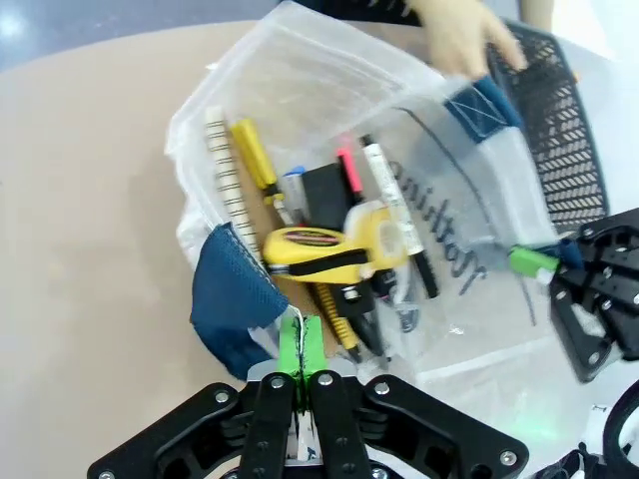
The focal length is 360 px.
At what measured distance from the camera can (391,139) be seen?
0.870 feet

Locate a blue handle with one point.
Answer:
(232,299)

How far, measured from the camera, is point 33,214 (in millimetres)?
275

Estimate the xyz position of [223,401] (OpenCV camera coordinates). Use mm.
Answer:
(-28, 46, 97)

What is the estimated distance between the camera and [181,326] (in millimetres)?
323

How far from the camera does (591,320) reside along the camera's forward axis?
0.174 m

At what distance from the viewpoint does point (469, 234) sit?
0.271m

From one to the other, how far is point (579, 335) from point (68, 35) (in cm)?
172.7

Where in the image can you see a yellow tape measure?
[319,252]

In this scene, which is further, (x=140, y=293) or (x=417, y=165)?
(x=140, y=293)

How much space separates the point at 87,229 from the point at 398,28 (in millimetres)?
459

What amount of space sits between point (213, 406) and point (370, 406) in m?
0.046

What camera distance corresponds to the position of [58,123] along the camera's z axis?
28.8 cm

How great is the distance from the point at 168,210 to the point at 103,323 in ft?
0.418

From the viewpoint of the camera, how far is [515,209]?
0.226m

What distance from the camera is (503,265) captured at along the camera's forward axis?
269 mm

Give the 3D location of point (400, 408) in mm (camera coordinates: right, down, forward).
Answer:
(23, 46, 94)

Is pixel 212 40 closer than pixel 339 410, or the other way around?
pixel 339 410

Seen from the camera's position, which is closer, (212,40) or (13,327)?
(13,327)
